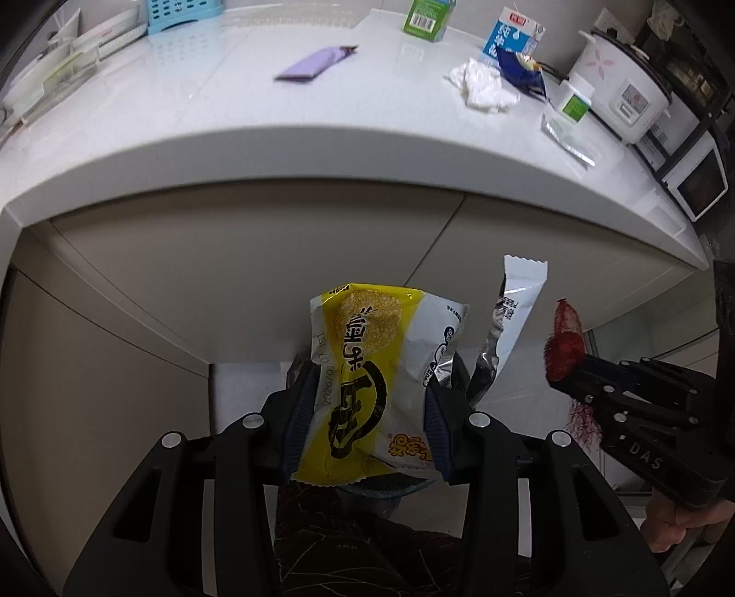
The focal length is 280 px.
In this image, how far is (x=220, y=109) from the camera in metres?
0.12

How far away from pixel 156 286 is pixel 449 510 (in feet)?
3.48

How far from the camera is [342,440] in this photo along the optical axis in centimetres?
10.1

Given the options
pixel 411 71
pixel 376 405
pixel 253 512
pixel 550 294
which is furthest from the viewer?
pixel 550 294

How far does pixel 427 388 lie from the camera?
9.7 centimetres

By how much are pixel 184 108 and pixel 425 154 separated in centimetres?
15.1

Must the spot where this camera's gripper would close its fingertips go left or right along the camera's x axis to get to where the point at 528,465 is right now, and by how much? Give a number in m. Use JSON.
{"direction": "right", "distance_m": 0.046}

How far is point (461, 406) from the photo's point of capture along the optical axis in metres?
0.08

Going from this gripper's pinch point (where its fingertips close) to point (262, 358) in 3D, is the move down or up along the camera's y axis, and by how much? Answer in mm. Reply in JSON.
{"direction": "down", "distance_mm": 112}

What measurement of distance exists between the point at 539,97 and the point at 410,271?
0.31m

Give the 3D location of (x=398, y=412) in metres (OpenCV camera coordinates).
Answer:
(0.013, 0.042, 0.102)

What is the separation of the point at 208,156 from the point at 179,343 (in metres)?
0.54

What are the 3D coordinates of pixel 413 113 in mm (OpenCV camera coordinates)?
(29, -113, 141)

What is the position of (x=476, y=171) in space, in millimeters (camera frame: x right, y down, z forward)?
(71, -84, 158)

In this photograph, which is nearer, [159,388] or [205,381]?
[159,388]

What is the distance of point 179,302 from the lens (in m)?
0.33

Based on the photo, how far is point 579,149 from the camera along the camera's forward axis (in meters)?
0.20

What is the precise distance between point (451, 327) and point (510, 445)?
5.9 cm

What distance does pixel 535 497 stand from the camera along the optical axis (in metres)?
0.05

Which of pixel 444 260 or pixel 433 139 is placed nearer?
pixel 433 139

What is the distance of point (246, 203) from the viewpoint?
0.19 m

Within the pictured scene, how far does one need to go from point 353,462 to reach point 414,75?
0.26m

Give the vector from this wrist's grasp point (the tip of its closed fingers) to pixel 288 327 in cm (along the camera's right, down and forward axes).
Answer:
(-13.0, 0.8, 33.9)

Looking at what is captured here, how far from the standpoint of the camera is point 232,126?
0.11 metres

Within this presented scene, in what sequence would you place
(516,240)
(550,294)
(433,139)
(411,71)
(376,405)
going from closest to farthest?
(376,405), (433,139), (411,71), (516,240), (550,294)

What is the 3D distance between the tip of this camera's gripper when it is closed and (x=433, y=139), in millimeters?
131
